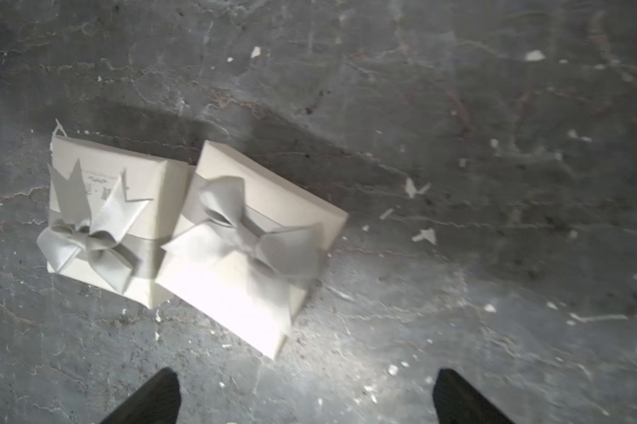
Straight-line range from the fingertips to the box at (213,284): 6.7 centimetres.
